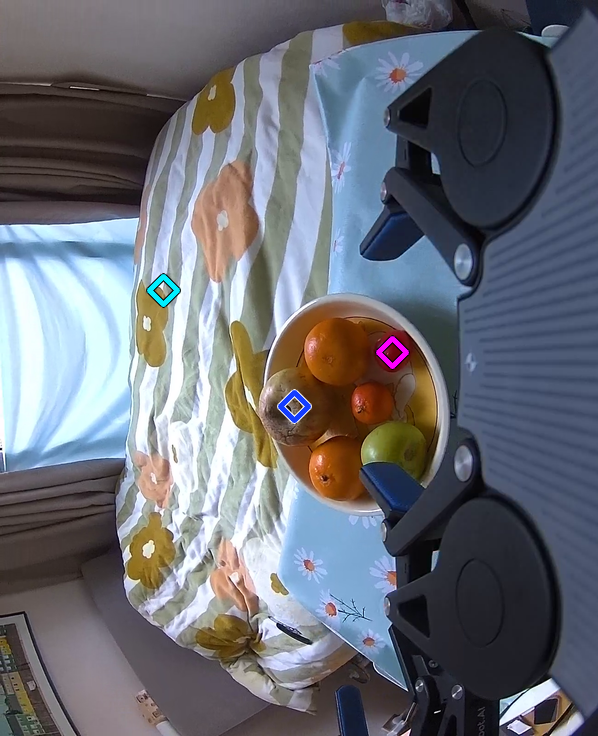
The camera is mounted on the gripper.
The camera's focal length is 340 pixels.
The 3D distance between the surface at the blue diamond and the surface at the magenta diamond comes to 97 mm.
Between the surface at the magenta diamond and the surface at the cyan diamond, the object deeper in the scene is the surface at the cyan diamond.
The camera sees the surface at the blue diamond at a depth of 297 mm.
